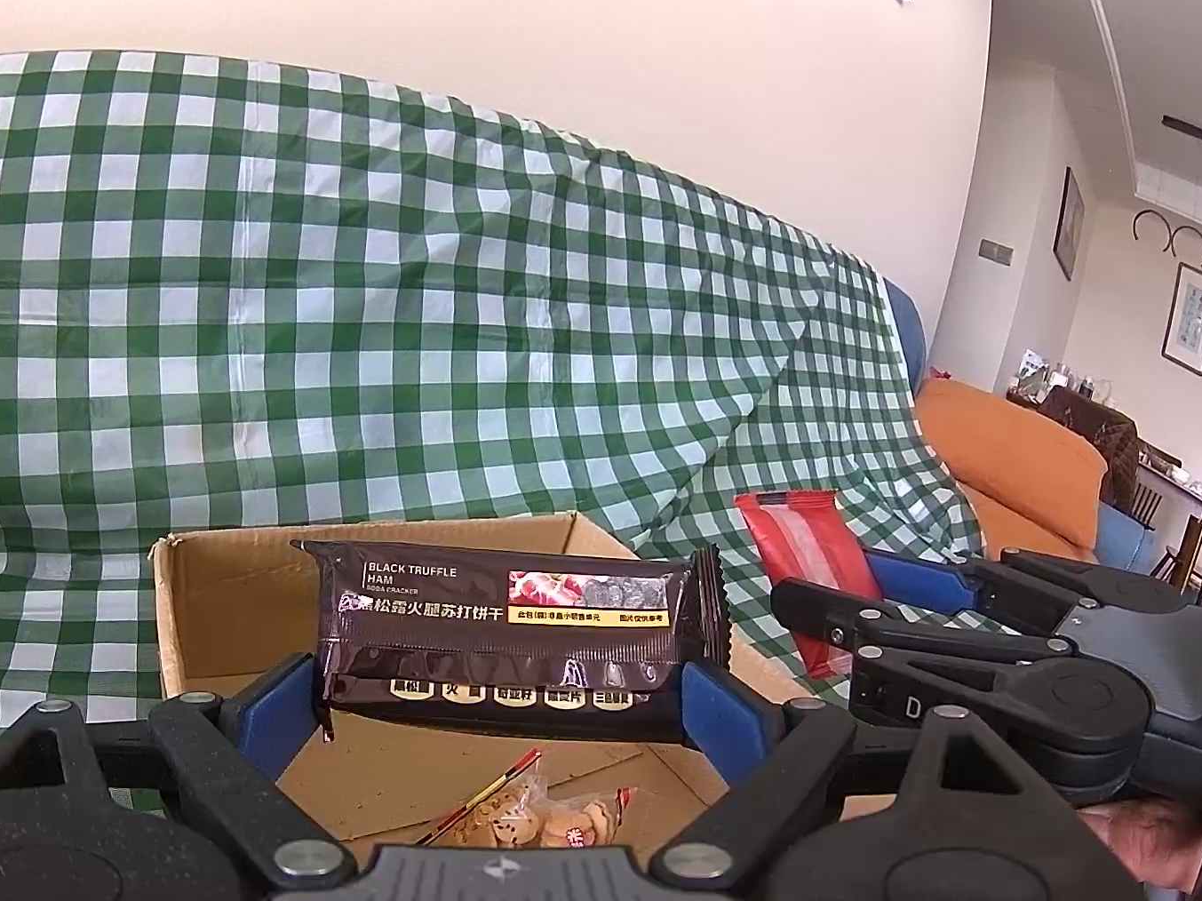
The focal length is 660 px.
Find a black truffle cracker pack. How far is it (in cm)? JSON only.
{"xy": [437, 636], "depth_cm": 13.3}
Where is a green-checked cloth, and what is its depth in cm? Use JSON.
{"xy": [122, 299], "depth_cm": 45.0}
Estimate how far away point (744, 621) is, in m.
0.629
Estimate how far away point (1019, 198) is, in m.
2.059
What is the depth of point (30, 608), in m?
0.396
